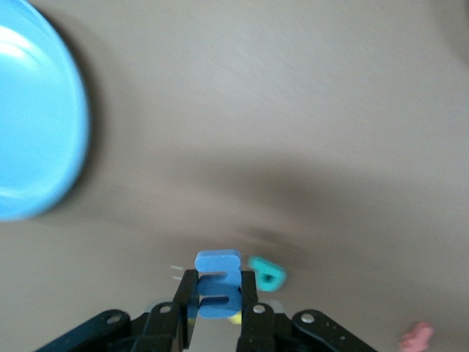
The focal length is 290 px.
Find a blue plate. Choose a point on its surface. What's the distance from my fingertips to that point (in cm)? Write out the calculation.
Where the fingertips would meet: pixel (218, 286), depth ≈ 16.4 cm
Blue plate: pixel (45, 121), depth ≈ 25.1 cm
Forward = object depth - fingertip depth = 25.1 - 16.4 = 8.7 cm
Right of the fingertips ≈ -16.1 cm
Down from the fingertips ≈ -11.4 cm
Straight-line distance = √(forward² + right² + down²) = √(8.7² + (-16.1)² + (-11.4)²) = 21.6 cm
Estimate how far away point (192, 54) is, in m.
0.234
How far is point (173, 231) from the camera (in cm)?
27.0
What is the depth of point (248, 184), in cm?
25.2
